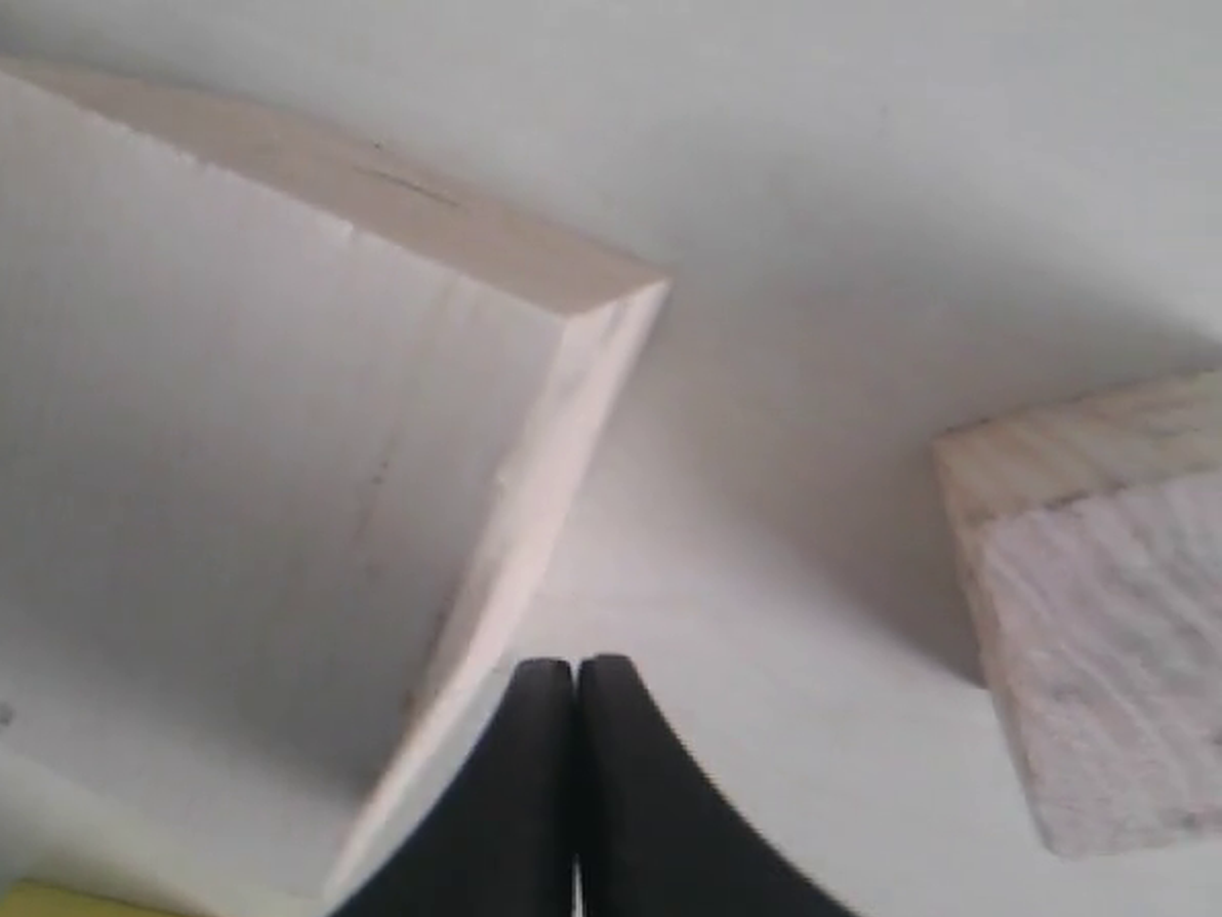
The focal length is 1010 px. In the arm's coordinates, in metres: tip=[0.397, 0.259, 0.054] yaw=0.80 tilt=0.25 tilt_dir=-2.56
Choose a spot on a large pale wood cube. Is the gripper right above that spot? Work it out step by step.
Large pale wood cube: at (1087, 501)
Where the gripper would land: (659, 520)
Offset right in the image ≈ 0.058 m
Offset up in the image ≈ 0.028 m
Image right, in the arm's axes = (cos(yaw), sin(yaw)) = (cos(0.80), sin(0.80)) = (0.697, 0.717)
Image up, in the arm's axes = (-sin(yaw), cos(yaw)) = (-0.717, 0.697)
Move = offset right × image right + offset up × image up = 0.058 × (0.697, 0.717) + 0.028 × (-0.717, 0.697) = (0.020, 0.061) m
Target = tip + move = (0.397, 0.259) + (0.020, 0.061) = (0.417, 0.320) m
Length of the move = √(0.020² + 0.061²) = 0.064 m
Lined up (within 0.02 m)? 0.064 ≥ 0.02, so no
